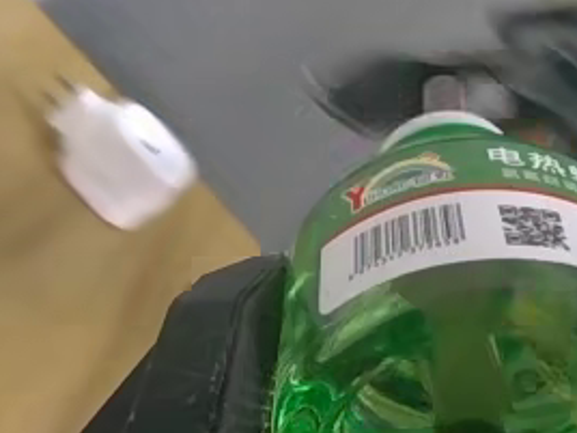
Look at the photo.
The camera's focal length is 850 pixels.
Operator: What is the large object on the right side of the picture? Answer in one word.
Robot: Bottle
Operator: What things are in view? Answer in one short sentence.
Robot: A labelled green bottle, a white plug-in device, a black gripper finger and some blurry dark items are in view.
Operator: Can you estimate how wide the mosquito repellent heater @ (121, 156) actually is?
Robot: 8.6 cm.
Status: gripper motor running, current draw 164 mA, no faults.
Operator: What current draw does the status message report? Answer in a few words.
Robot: 164 mA
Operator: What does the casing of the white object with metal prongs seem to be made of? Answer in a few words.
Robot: White plastic
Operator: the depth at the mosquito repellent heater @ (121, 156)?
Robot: 46.3 cm.
